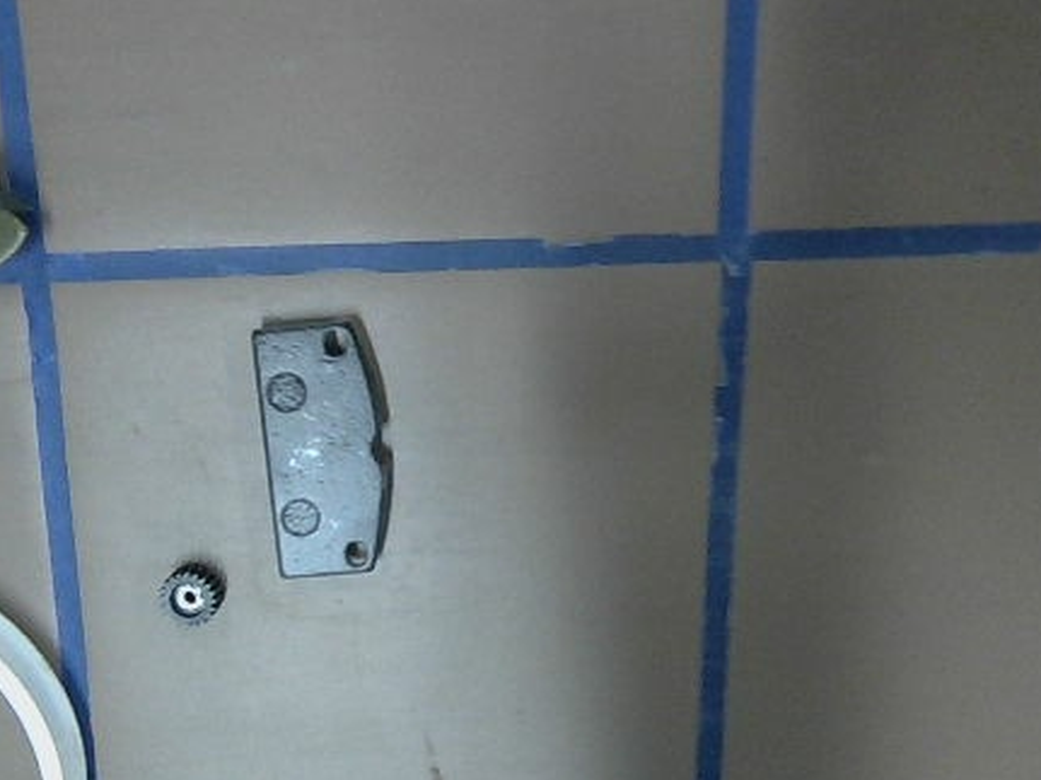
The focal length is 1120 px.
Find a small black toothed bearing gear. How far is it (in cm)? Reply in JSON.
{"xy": [192, 592], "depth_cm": 41.1}
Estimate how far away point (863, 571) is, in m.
0.40
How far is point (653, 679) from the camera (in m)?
0.42
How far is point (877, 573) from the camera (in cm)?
40.1
